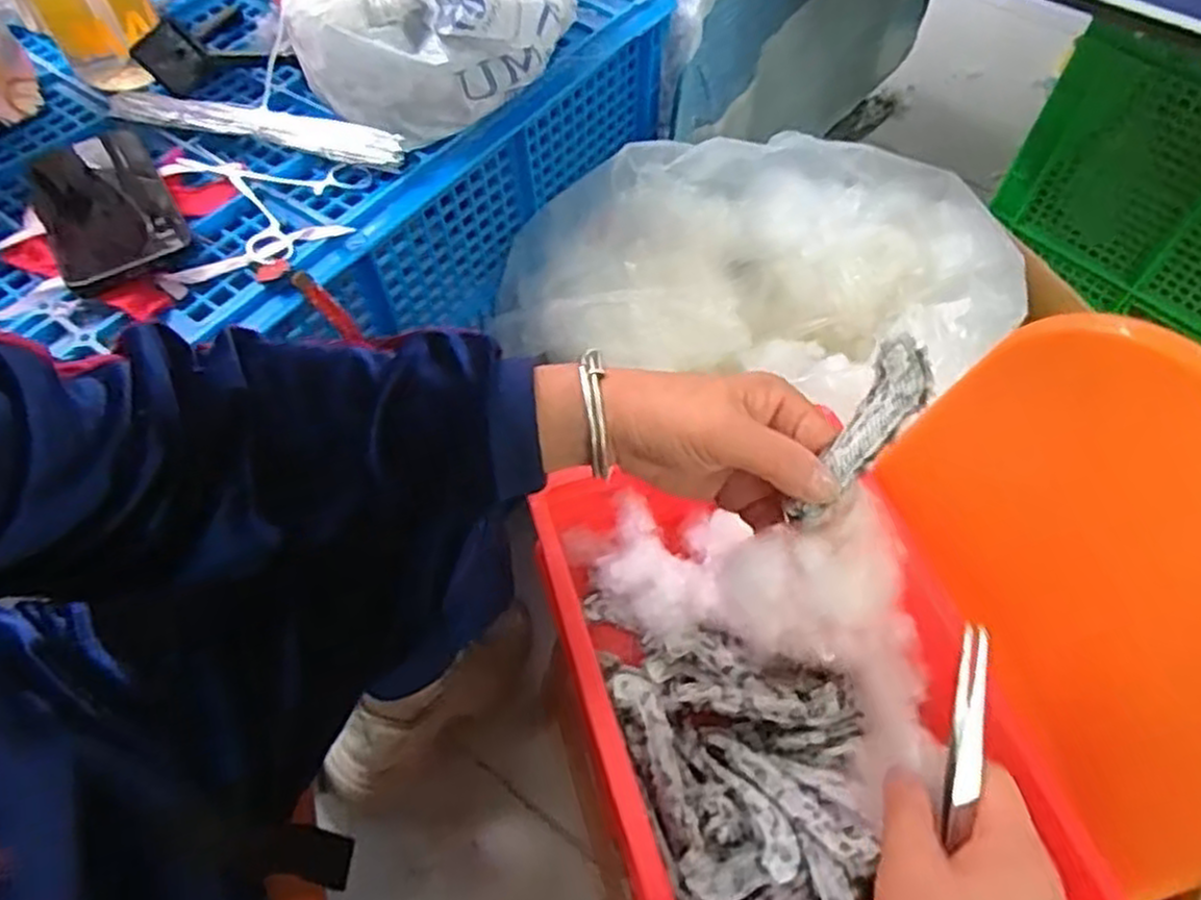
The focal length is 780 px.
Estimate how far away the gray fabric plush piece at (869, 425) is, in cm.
35.6
